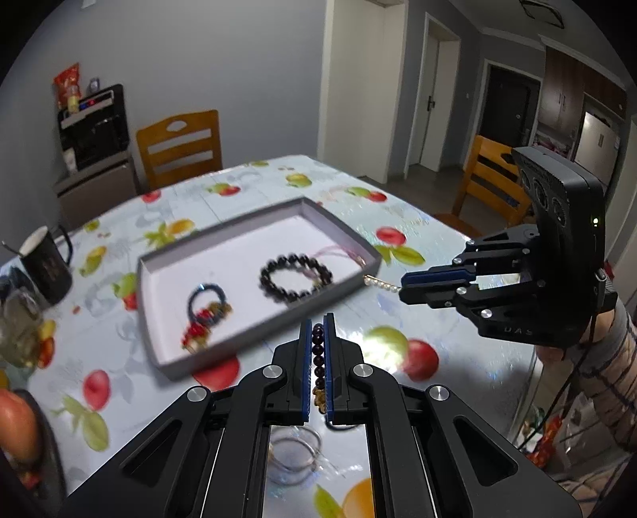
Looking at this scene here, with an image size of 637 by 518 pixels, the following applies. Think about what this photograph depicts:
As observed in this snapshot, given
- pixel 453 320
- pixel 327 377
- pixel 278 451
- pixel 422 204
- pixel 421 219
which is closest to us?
pixel 327 377

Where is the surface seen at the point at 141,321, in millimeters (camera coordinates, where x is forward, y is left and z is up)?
(212, 194, -63)

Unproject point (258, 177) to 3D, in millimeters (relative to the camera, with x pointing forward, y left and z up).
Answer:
(575, 151, 216)

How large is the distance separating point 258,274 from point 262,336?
10.0 centimetres

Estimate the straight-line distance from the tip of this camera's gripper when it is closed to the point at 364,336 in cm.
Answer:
14.6

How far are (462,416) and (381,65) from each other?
255.7 cm

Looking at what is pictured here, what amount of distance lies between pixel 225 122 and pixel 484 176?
1.447 m

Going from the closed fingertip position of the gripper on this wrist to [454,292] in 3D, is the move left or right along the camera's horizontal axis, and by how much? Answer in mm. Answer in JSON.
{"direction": "right", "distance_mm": 97}

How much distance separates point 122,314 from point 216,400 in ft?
0.972

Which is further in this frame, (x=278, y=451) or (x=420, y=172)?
(x=420, y=172)

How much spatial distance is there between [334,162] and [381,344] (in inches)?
80.94

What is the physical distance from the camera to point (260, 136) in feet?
4.558

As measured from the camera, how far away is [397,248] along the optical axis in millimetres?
382

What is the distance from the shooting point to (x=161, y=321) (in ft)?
0.822

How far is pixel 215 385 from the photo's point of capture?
0.673 feet

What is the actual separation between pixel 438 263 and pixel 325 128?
68.05 inches

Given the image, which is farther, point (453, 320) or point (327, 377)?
point (453, 320)

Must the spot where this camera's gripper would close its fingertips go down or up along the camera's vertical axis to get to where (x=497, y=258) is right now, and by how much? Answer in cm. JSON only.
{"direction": "up", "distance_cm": 3.9}

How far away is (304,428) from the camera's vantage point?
18.2 centimetres

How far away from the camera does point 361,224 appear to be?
42.9cm

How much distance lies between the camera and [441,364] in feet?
0.756

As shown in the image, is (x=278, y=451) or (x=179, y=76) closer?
(x=278, y=451)

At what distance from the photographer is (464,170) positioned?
10.929 feet

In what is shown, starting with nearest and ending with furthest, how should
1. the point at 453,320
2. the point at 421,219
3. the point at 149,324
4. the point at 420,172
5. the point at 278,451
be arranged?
the point at 278,451 → the point at 149,324 → the point at 453,320 → the point at 421,219 → the point at 420,172

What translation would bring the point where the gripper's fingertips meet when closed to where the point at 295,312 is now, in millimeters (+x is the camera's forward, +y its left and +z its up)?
(122, 25, -16)

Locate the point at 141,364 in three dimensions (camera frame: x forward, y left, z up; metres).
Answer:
(0.206, 0.200, -0.113)

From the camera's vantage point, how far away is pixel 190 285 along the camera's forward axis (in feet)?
0.976
